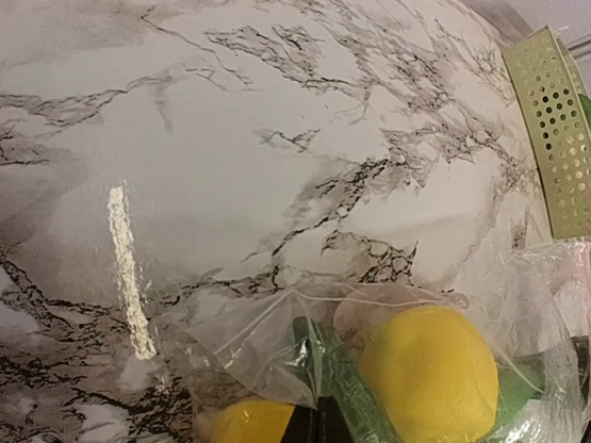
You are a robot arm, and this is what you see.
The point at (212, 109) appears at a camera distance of 15 cm.
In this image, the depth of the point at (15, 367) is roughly 9 cm.
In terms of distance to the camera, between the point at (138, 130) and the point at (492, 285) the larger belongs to the point at (492, 285).
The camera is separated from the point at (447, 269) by 22 cm.
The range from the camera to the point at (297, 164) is 17 cm.
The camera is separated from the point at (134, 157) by 12 cm.
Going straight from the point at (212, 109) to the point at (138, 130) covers 3 cm.
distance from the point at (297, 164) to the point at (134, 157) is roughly 7 cm
